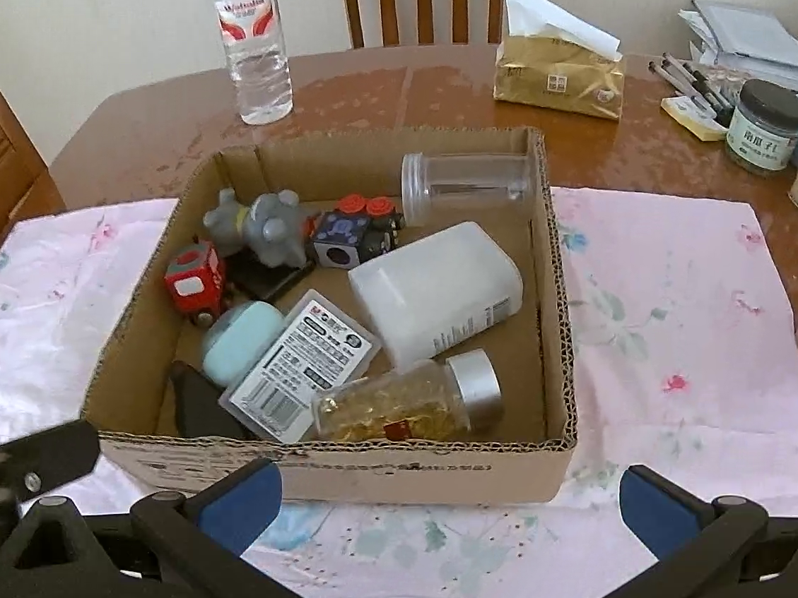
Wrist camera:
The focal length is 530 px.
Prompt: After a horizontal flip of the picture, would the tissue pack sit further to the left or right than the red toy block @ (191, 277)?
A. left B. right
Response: A

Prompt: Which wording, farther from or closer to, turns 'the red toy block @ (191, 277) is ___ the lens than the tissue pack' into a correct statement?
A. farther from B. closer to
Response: B

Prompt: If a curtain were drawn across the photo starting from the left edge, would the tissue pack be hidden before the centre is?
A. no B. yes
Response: A

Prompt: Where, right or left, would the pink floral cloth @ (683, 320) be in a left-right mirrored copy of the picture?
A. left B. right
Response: A

